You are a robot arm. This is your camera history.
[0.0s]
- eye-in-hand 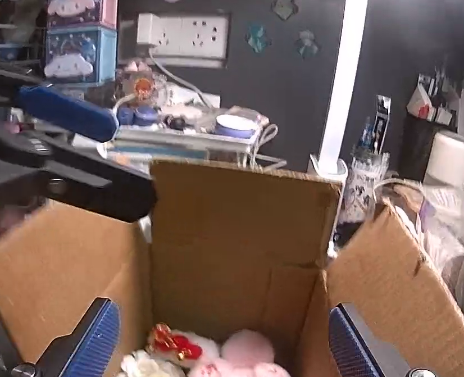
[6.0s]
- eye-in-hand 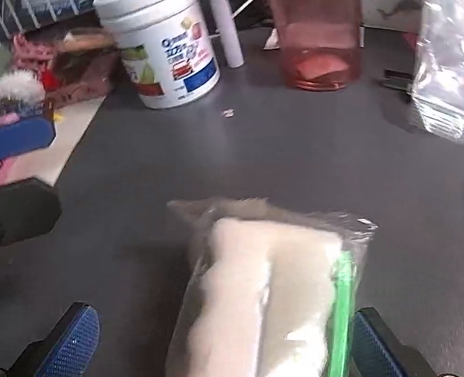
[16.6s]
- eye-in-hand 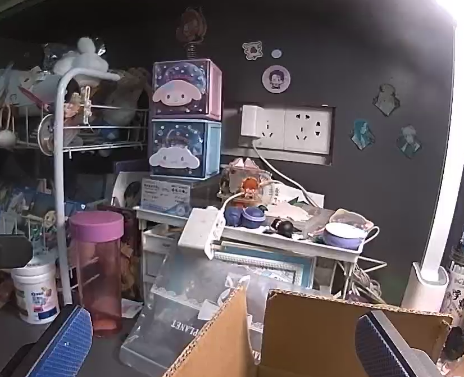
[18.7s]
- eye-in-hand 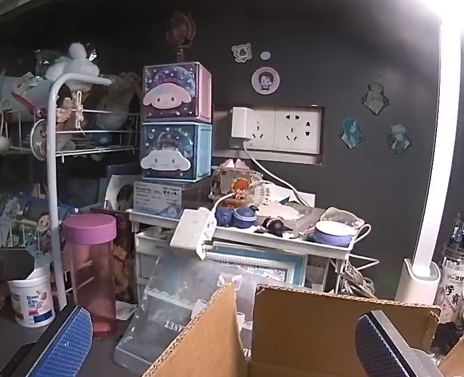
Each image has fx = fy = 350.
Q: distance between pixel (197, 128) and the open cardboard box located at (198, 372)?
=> 380 millimetres
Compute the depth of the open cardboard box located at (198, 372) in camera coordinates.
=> 171 millimetres
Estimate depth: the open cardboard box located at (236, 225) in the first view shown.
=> 238 millimetres
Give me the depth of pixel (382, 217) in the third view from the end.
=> 151 millimetres
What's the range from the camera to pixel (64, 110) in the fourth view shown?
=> 446 millimetres
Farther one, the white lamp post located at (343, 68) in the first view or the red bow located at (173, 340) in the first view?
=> The white lamp post
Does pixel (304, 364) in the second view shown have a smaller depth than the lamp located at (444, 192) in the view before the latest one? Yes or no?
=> Yes
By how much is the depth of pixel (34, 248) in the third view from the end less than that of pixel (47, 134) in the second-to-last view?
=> 230 millimetres
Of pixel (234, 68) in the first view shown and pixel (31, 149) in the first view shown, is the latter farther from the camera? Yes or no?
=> No
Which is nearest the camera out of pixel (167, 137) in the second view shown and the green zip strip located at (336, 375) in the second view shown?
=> The green zip strip located at (336, 375) in the second view shown
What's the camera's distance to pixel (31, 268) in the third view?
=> 408 millimetres
